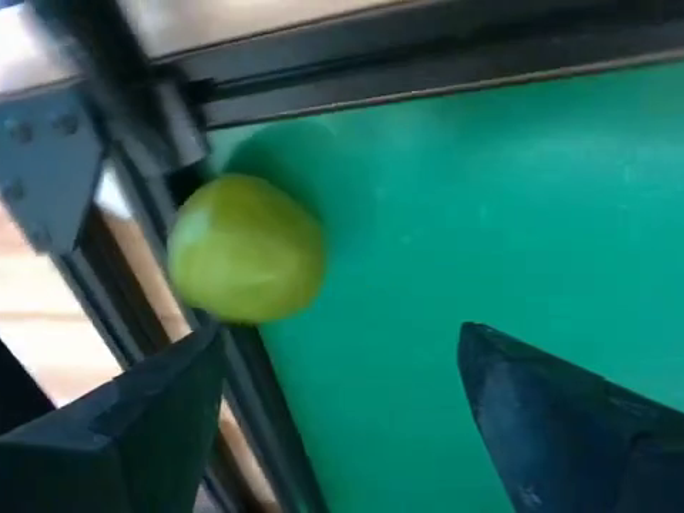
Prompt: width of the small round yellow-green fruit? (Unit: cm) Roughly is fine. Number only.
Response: 5

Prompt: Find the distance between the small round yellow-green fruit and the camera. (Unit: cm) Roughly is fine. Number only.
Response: 14

